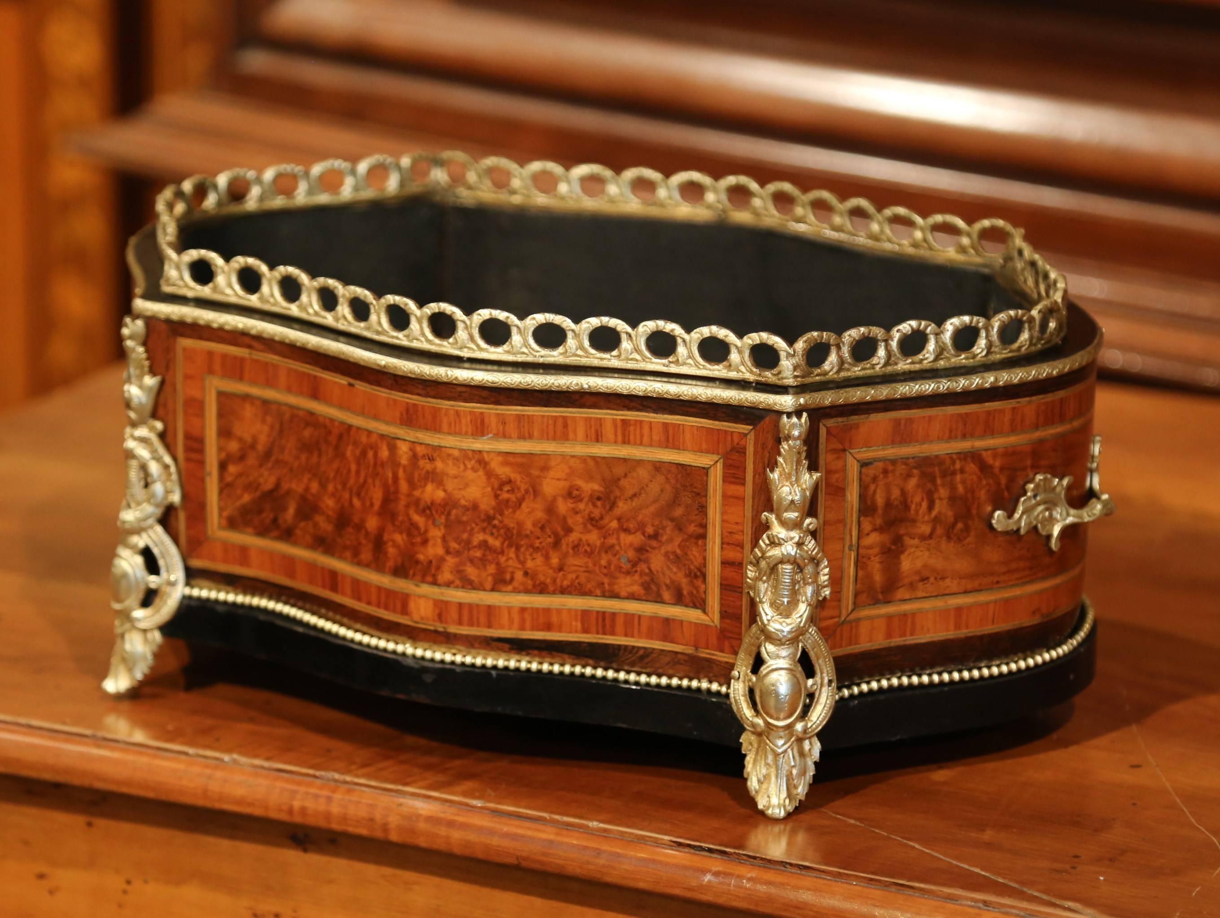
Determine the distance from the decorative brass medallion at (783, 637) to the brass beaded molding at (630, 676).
6.3cm
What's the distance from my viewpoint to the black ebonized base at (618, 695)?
89.9cm
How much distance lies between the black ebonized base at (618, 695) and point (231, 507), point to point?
16.2cm
